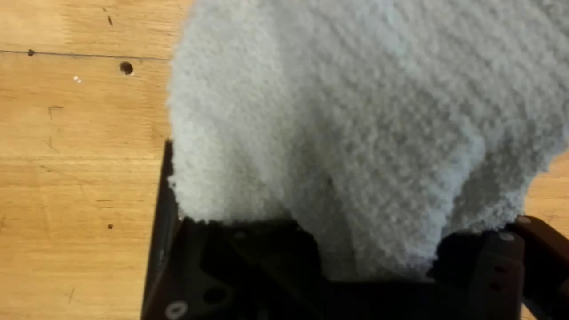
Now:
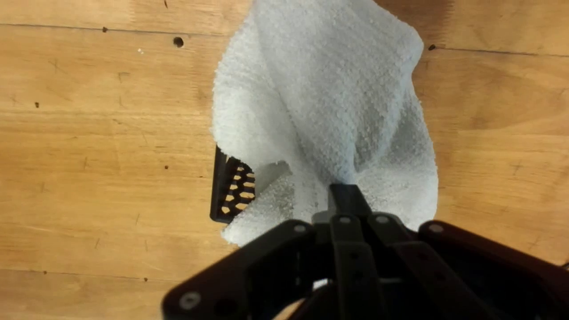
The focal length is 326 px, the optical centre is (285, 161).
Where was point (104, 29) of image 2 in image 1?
[30, 52]
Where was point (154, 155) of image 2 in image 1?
[95, 211]
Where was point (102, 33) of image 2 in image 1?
[27, 57]
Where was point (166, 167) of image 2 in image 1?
[110, 226]
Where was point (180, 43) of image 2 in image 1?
[129, 70]
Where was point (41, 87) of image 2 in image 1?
out of view
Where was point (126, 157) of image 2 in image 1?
[57, 214]
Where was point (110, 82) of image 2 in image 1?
[37, 118]
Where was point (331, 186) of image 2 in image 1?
moved
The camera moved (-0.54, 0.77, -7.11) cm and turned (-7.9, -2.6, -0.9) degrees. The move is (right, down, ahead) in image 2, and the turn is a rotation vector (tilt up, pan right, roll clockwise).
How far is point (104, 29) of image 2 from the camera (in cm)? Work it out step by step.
Same point in image 1: (30, 52)
Lens distortion: small
Corrected for the turn = (30, 52) rotated by (7.9, 2.6, 0.9) degrees = (41, 0)
Parallax in x = 41 - 104 = -63 px
Pixels from centre = 41 - 285 = -244 px
Depth = (focal length * move right - pixels from centre * move ahead) / parallax = (326 * (-0.54) - (-244) * (-7.11)) / (-63) = (-176.04 - 1734.84) / (-63) = -1910.88 / (-63) = 30.3 cm
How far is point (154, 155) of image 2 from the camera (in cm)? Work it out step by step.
Same point in image 1: (95, 211)
Lens distortion: small
Corrected for the turn = (95, 211) rotated by (7.9, 2.6, 0.9) degrees = (116, 162)
Parallax in x = 116 - 154 = -38 px
Pixels from centre = 116 - 285 = -169 px
Depth = (focal length * move right - pixels from centre * move ahead) / parallax = (326 * (-0.54) - (-169) * (-7.11)) / (-38) = (-176.04 - 1201.59) / (-38) = -1377.63 / (-38) = 36.3 cm
